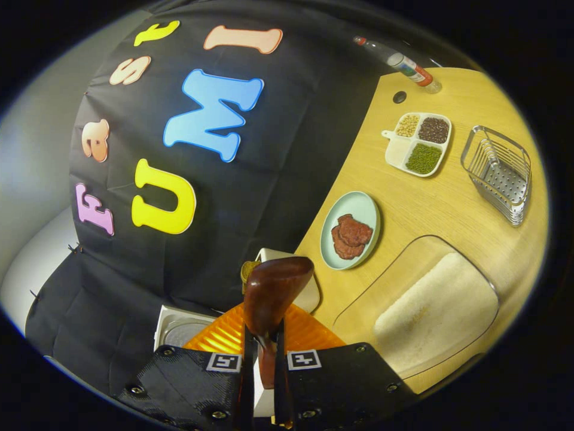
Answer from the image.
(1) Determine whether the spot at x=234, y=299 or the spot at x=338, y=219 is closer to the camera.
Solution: spot at x=338, y=219
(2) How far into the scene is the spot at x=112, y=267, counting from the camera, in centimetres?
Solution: 74.0
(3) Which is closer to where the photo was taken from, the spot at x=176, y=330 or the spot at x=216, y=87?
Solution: spot at x=176, y=330
